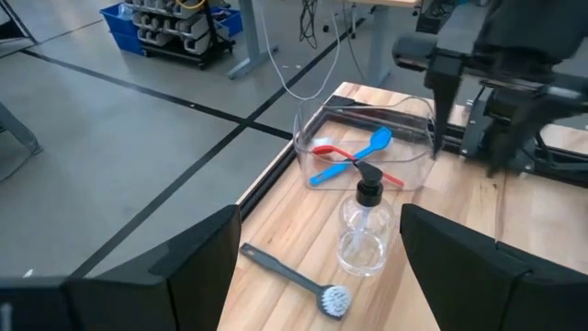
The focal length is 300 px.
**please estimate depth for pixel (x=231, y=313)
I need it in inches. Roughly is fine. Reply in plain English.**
Relative to the camera, pixel (x=231, y=313) sits at a depth of 17 in.

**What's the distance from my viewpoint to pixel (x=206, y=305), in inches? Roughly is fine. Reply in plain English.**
In this image, the depth of pixel (x=206, y=305) is roughly 3 in.

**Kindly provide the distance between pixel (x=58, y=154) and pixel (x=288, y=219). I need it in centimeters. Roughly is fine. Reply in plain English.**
The estimated distance from pixel (x=288, y=219) to pixel (x=58, y=154) is 229 cm.

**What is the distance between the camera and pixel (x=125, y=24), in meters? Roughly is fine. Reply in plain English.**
Pixel (x=125, y=24) is at a depth of 3.02 m.

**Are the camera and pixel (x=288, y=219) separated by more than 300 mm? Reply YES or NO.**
YES

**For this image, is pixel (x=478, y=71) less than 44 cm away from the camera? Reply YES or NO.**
YES

